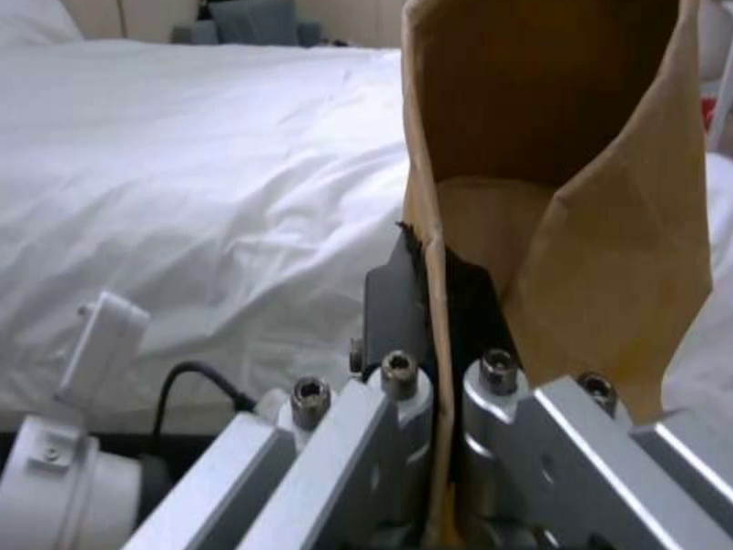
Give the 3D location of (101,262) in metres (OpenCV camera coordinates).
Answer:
(-0.261, -0.010, 0.446)

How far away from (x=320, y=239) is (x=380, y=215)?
6.1cm

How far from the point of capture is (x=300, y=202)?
454 mm

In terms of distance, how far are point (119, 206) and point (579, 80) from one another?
445 millimetres

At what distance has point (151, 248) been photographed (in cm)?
44.6

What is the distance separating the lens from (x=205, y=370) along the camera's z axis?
412mm

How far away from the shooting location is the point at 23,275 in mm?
450

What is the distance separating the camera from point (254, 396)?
1.449ft

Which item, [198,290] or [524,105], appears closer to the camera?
[524,105]

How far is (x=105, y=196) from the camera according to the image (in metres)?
0.47

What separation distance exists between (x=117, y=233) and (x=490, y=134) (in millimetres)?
402

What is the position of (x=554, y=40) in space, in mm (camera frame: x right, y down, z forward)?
(66, -62, 151)

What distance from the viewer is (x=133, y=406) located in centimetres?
44.2

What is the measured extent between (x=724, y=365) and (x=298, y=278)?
16.37 inches

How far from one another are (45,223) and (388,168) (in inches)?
14.12

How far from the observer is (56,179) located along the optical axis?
0.50 meters

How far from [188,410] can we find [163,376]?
3.8 centimetres

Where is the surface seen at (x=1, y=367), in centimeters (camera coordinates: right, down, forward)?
(-35.3, 6.7, 44.3)

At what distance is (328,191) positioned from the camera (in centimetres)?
45.7

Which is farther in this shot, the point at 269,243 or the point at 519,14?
the point at 269,243

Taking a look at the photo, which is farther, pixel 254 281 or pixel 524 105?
pixel 254 281
